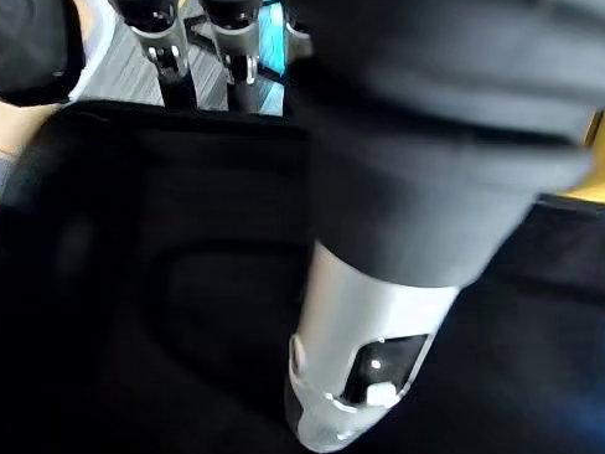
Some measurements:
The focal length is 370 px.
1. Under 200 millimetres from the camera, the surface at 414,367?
yes
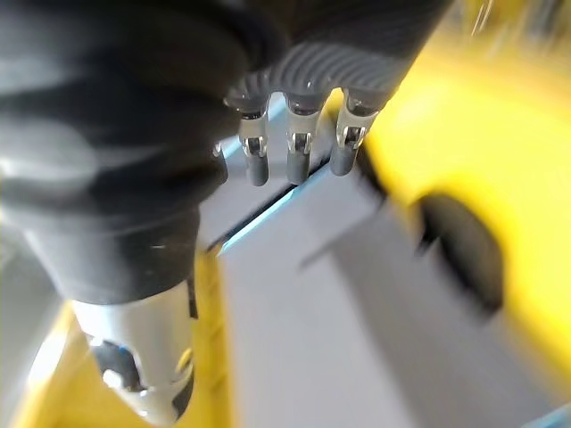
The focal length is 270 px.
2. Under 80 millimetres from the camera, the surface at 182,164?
yes
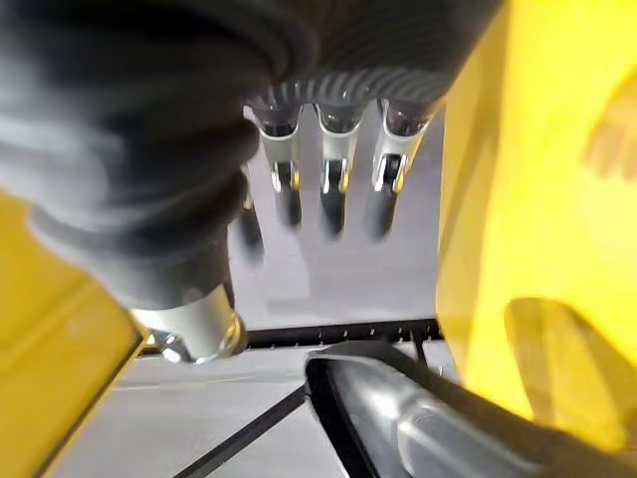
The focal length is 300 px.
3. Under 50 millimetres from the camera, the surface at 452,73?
no
